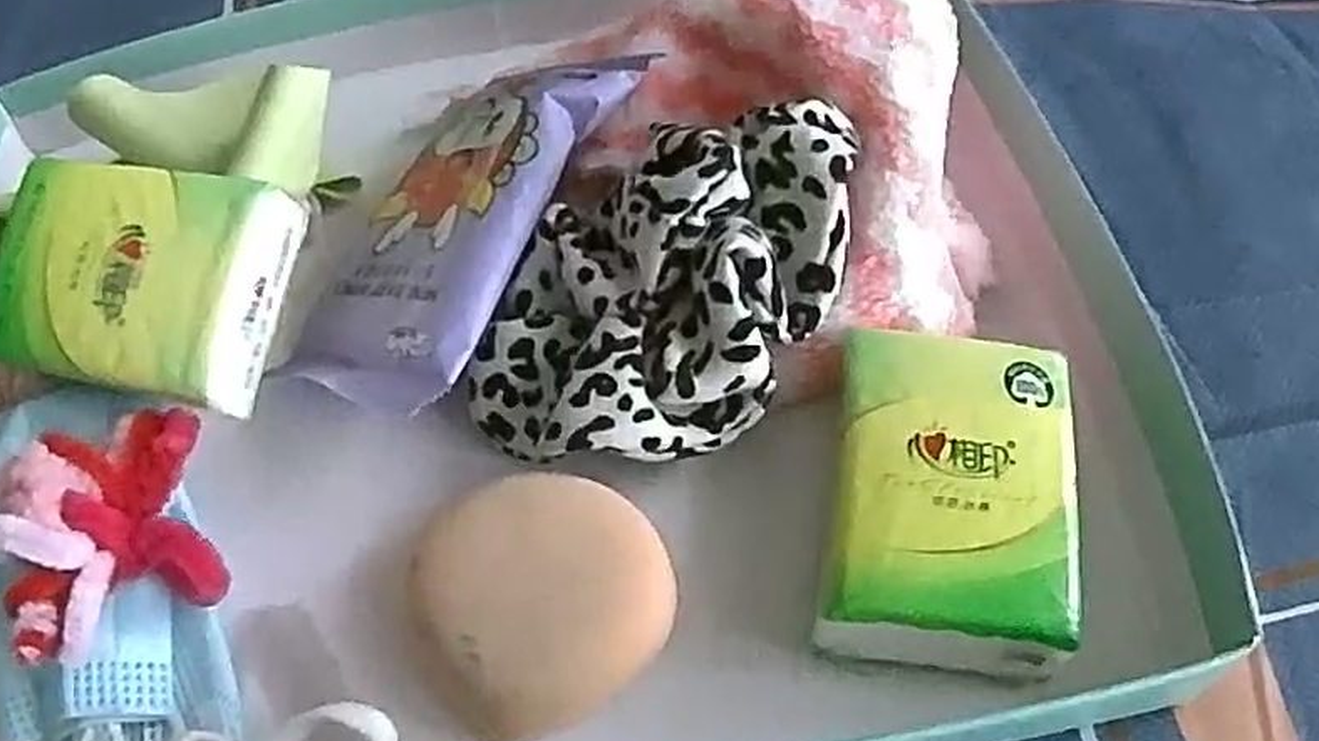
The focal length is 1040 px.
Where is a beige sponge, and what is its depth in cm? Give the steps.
Position in the image: (542, 606)
Endpoints: (426, 647), (666, 549)
Apparent span = sqrt((666 - 426)^2 + (647 - 549)^2) = 259 px
Physical span: about 4.7 cm
Depth = focal length * physical span / apparent span = 1040 * 4.7 / 259 = 18.9 cm
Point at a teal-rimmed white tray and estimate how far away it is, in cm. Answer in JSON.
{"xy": [753, 587], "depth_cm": 19.4}
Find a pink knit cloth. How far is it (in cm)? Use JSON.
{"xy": [840, 49], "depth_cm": 19.2}
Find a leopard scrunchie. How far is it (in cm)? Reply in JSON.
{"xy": [664, 309], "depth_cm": 19.3}
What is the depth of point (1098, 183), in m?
0.229
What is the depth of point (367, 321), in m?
0.210
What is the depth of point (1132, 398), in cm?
18.9
